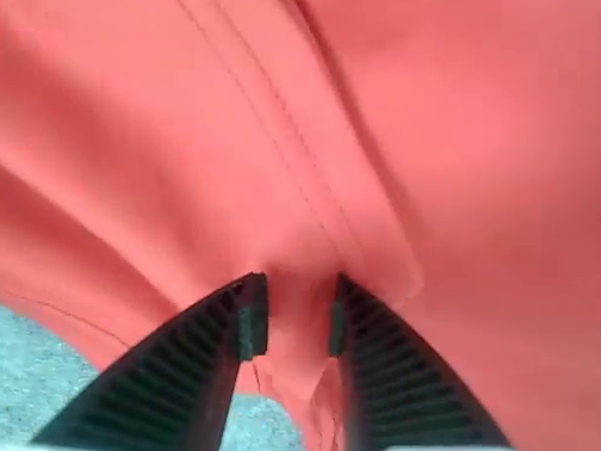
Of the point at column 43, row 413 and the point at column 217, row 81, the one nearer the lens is the point at column 217, row 81.
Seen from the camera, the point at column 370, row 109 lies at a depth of 0.13 metres.
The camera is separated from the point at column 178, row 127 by 0.13 metres.
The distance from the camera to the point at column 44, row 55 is 0.12 metres.
